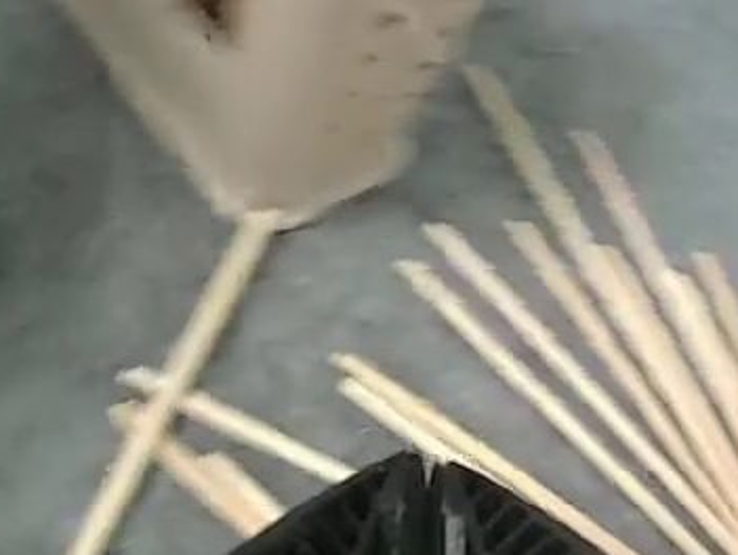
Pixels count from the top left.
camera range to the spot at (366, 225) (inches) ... 12.2
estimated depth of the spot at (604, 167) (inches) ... 13.5
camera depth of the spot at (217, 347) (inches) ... 11.1
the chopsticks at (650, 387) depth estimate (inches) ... 12.3
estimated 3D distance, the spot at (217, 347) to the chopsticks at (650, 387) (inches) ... 5.6
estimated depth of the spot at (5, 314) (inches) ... 10.8
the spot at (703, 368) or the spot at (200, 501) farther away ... spot at (703, 368)
